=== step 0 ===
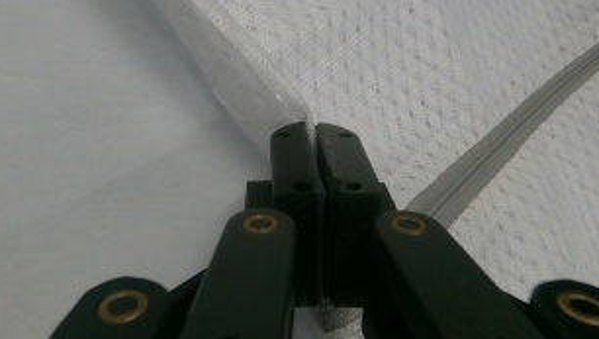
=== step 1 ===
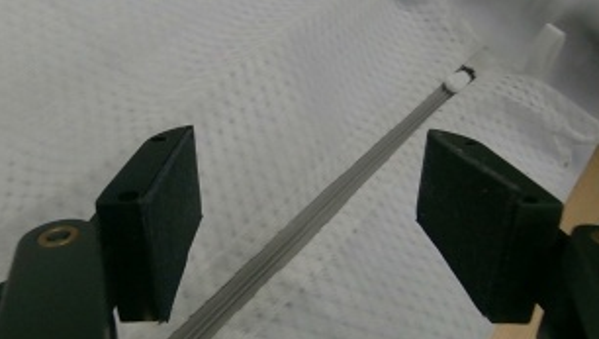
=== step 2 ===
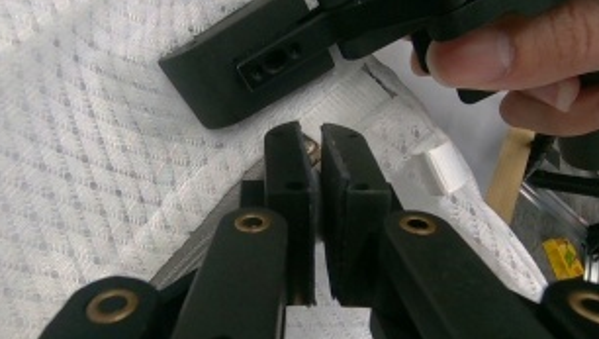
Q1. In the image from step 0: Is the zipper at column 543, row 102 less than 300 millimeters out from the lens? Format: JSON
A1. {"answer": true}

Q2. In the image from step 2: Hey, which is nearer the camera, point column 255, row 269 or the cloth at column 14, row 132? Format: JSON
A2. {"answer": "point column 255, row 269"}

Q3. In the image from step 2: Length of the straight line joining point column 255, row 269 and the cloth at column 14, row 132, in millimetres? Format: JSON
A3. {"answer_mm": 96}

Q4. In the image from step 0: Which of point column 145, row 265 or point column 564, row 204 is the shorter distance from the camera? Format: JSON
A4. {"answer": "point column 145, row 265"}

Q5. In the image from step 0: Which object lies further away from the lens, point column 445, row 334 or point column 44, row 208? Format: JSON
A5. {"answer": "point column 44, row 208"}

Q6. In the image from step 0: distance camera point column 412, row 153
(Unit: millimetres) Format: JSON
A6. {"answer_mm": 142}

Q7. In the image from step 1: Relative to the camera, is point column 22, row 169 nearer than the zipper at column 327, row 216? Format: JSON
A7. {"answer": true}

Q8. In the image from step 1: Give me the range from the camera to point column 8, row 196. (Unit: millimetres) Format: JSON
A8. {"answer_mm": 146}

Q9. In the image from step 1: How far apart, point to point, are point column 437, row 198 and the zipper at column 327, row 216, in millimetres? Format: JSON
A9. {"answer_mm": 81}

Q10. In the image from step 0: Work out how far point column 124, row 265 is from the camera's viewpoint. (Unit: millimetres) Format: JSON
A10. {"answer_mm": 99}

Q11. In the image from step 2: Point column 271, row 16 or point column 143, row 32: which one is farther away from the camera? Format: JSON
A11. {"answer": "point column 143, row 32"}

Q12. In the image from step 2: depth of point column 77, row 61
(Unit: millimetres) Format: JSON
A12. {"answer_mm": 129}

